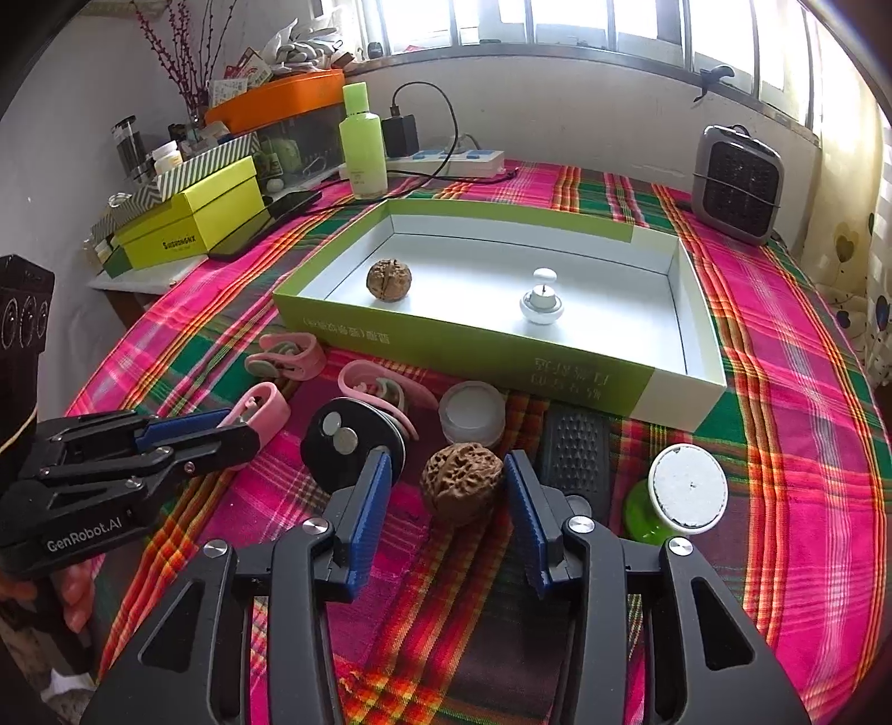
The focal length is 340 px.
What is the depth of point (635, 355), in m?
0.168
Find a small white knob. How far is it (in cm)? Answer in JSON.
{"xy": [541, 304], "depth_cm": 18.1}
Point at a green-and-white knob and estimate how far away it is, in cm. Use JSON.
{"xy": [680, 497], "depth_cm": 8.8}
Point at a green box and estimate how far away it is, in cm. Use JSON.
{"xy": [463, 349], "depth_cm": 15.4}
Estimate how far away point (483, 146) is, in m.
0.531
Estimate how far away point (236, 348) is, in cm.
21.1
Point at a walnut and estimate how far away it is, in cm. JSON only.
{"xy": [389, 280], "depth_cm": 20.4}
